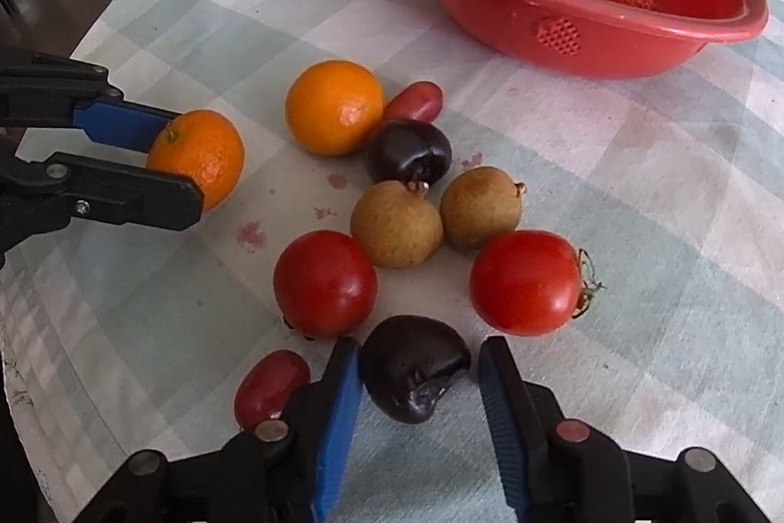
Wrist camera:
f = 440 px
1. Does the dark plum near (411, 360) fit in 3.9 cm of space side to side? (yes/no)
yes
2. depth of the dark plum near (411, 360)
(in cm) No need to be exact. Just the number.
11
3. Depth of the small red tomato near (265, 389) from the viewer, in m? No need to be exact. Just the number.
0.11
